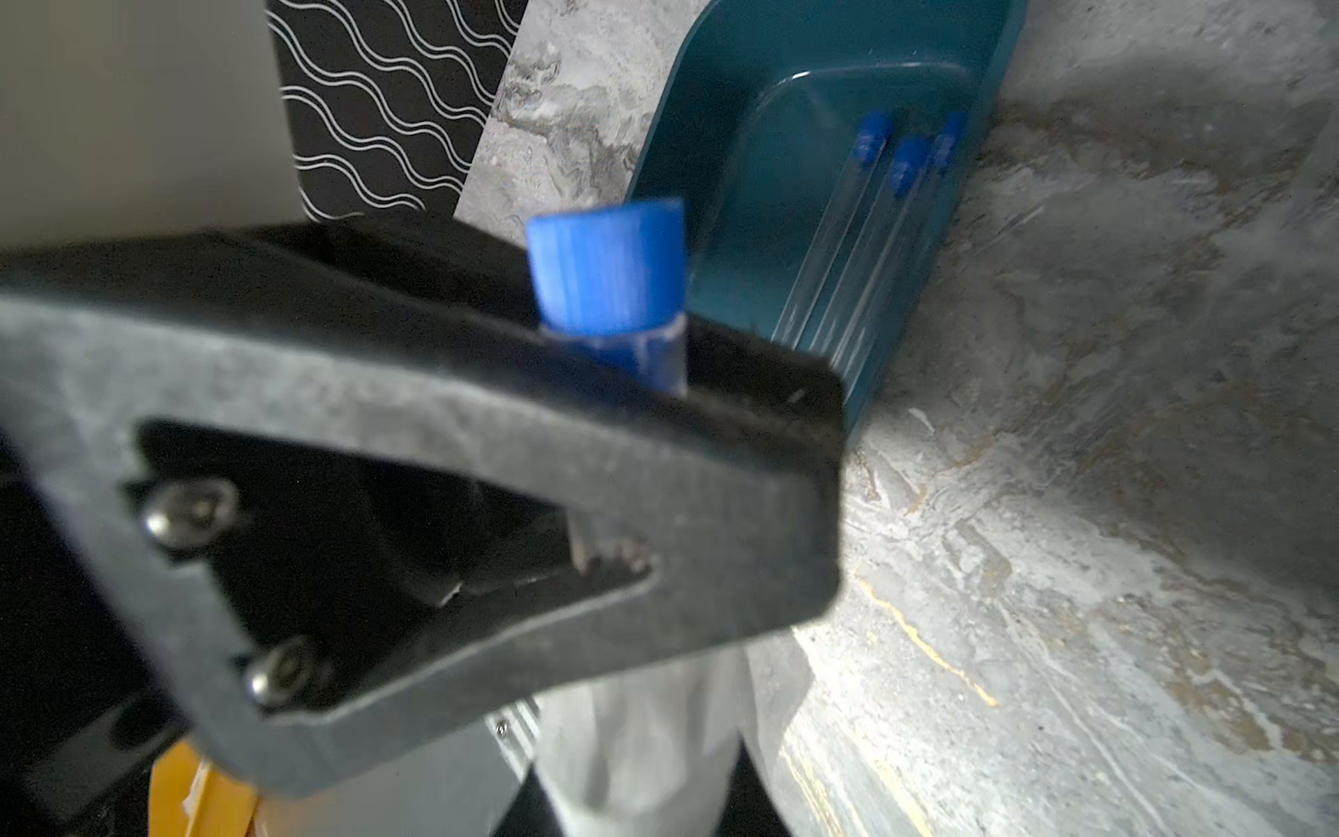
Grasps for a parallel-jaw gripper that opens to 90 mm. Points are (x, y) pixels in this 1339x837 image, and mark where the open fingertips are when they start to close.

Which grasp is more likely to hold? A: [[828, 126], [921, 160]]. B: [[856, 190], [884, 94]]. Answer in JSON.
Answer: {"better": "B", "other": "blocked"}

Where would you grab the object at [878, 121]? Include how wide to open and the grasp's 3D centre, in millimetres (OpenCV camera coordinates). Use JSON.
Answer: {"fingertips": [[845, 199], [900, 84]], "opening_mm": 58, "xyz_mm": [119, -133, 249]}

